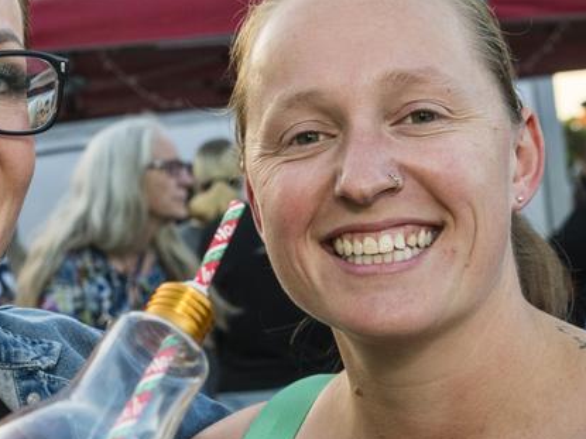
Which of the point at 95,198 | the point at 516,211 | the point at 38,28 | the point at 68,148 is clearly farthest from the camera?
the point at 68,148

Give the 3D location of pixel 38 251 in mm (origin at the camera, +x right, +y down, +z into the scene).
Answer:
(-1016, 129, 4880)

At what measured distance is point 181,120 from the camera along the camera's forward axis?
26.1 ft

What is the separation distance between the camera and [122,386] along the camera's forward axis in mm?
1245

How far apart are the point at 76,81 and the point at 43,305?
3445 millimetres

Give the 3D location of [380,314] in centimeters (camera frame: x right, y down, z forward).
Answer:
(12, 13, 173)

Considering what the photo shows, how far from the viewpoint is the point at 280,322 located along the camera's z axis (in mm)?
5019

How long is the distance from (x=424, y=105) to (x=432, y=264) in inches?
8.9

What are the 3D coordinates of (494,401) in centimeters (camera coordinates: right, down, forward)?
(29, 27, 184)

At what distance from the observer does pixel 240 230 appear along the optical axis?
506 centimetres

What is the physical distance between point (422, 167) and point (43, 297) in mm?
3294

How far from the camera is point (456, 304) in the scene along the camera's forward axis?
1765 mm

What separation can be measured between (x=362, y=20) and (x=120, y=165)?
10.7 feet

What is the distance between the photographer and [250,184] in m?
1.94

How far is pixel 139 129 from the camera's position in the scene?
508 cm

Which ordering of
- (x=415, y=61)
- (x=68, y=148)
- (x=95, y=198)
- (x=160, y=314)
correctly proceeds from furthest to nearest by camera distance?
(x=68, y=148)
(x=95, y=198)
(x=415, y=61)
(x=160, y=314)

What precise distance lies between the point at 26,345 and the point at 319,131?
679mm

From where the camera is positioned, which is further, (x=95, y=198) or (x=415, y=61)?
(x=95, y=198)

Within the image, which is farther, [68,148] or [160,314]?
[68,148]

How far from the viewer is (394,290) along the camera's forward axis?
1.74 metres

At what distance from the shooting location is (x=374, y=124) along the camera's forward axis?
1758mm

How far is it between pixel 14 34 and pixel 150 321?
27.1 inches
